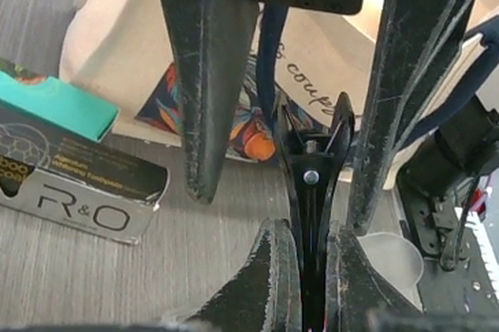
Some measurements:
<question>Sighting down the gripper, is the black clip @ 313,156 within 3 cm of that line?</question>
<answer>Yes</answer>
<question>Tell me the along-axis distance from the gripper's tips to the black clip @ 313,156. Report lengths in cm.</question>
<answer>Approx. 1.8 cm</answer>
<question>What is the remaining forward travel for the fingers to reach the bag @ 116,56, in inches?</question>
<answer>Approx. 9.2 in</answer>
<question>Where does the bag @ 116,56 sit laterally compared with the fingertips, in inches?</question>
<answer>5.7 in left</answer>
